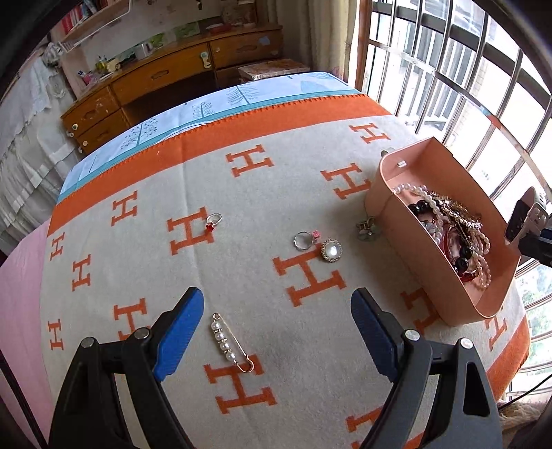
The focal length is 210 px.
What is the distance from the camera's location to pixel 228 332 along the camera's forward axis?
0.152m

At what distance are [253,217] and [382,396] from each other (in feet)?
0.651

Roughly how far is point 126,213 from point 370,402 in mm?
323

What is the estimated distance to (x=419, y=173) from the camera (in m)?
0.212

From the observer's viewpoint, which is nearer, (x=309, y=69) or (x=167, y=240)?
(x=167, y=240)

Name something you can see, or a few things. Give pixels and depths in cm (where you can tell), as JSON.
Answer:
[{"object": "pearl safety-pin brooch", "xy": [229, 344], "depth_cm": 14.7}, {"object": "orange-and-cream H-pattern blanket", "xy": [138, 263], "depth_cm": 18.5}, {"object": "tray", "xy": [390, 213], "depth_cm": 15.9}, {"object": "round pearl brooch", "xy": [332, 250], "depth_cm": 17.5}, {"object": "small clip earring", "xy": [366, 228], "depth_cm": 17.6}, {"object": "red-stone ring", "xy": [213, 221]}]

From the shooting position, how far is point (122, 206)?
0.225m

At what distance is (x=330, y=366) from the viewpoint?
0.134 m

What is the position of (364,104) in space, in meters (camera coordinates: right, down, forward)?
(0.155, -0.224, 0.293)

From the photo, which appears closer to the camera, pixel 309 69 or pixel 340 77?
pixel 340 77

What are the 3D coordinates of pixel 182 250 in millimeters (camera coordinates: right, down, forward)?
(-88, 15, 189)

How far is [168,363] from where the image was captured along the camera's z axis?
6.4 centimetres

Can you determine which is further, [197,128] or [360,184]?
[197,128]

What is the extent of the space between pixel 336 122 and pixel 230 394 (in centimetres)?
34.1

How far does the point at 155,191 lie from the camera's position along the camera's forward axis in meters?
0.229

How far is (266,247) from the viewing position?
184mm

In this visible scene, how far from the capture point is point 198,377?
0.441 feet

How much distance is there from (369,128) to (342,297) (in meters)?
0.241
